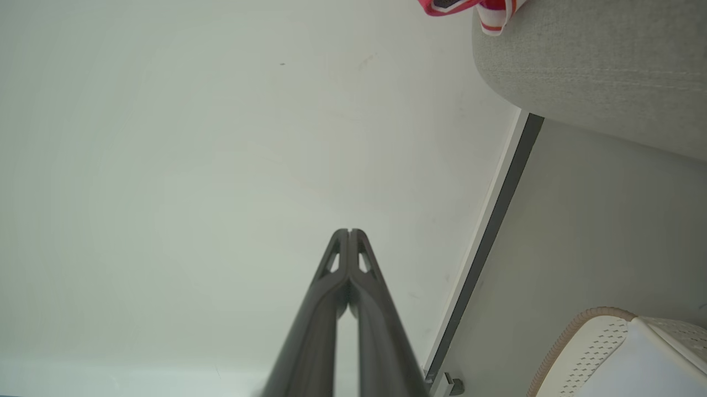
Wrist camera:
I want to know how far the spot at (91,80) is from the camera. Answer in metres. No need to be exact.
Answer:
0.51 metres
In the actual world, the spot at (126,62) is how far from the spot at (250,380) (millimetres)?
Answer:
1062 millimetres
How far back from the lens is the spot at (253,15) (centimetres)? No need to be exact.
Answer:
48 centimetres
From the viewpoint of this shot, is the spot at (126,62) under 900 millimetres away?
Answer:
yes
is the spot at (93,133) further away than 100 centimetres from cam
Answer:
no
